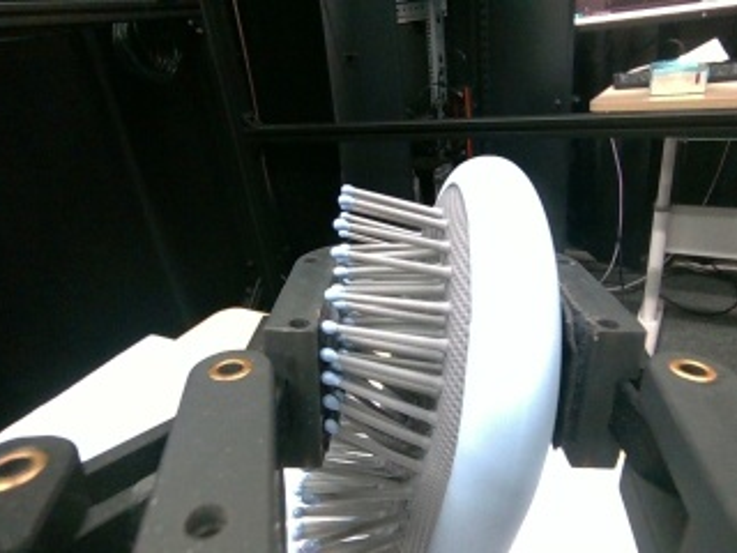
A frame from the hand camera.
Checking the spot at x=489, y=132 against the brush located at x=482, y=355, the farther from the camera turns out to be the spot at x=489, y=132.
Measured in 3D, the distance from the spot at x=457, y=88 to the brush located at x=482, y=355 is 192.7 centimeters.
Checking the spot at x=314, y=355 against the spot at x=125, y=86, the one with less depth is the spot at x=314, y=355.
